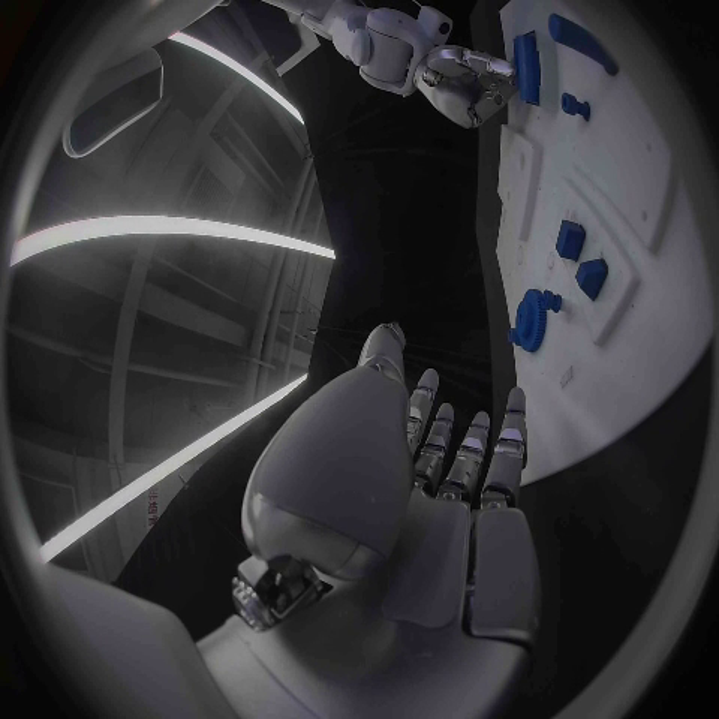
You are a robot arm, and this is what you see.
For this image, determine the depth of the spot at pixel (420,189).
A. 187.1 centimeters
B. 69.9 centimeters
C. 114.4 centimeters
C. 114.4 centimeters
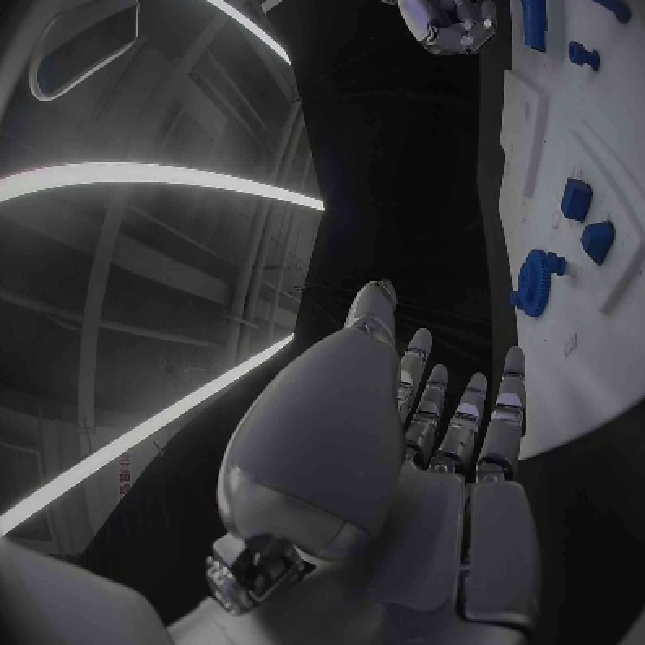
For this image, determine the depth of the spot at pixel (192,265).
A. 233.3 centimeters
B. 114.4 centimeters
A. 233.3 centimeters
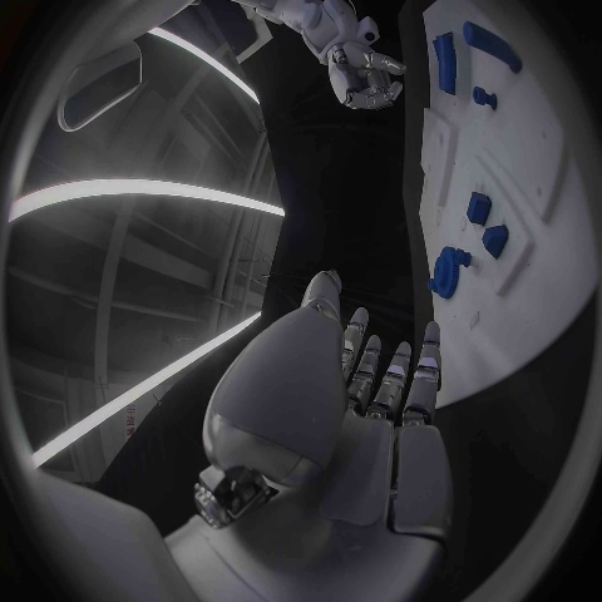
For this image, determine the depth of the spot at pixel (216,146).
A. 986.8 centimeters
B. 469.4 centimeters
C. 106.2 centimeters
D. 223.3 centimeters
D. 223.3 centimeters
